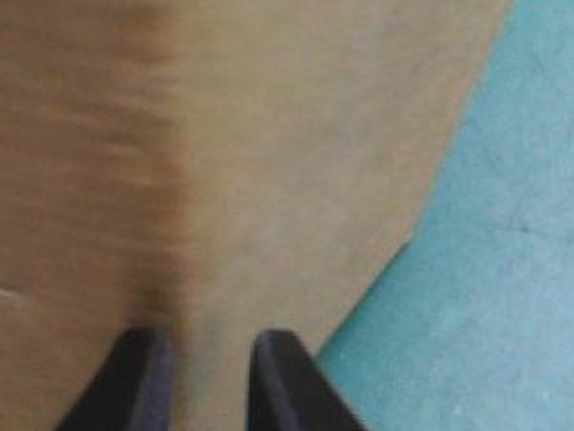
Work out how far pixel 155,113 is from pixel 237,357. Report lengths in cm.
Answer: Close to 7.6 cm.
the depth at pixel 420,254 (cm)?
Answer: Roughly 26.2 cm from the viewpoint.
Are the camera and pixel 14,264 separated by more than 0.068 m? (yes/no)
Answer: yes
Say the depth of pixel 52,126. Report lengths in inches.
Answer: 3.6 in, roughly.
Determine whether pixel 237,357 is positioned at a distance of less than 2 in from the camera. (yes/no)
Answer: no
